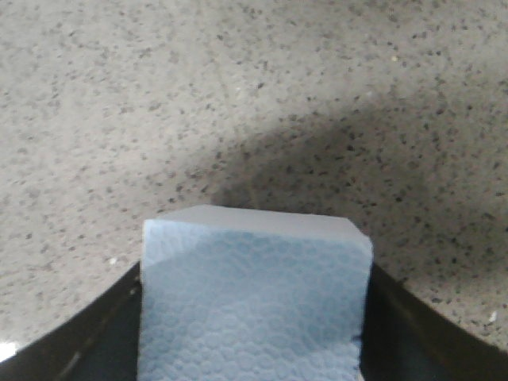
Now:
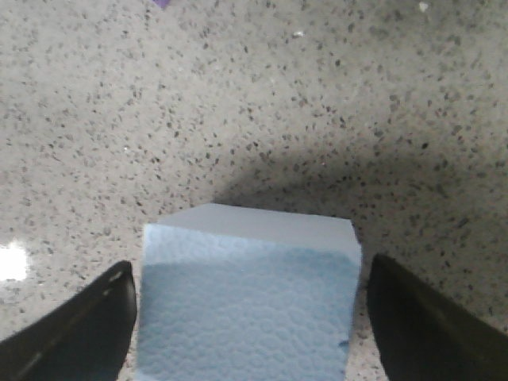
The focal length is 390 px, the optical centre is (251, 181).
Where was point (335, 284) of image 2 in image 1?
moved
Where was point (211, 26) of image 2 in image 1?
out of view
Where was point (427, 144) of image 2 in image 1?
[28, 234]
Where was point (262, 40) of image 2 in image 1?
out of view
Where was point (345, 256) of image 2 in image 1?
moved
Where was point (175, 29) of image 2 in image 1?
out of view
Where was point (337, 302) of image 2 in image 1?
moved
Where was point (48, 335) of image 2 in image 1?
on the gripper
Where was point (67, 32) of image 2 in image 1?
out of view
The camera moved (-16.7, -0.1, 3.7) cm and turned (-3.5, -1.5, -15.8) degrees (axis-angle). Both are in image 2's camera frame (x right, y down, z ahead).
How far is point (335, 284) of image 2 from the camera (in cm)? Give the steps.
In image 1: it moved, so can't triangulate
Depth by eye ~ 9.7 cm
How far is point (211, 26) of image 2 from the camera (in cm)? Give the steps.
In image 1: out of view, so can't triangulate
Depth by eye ~ 16.4 cm
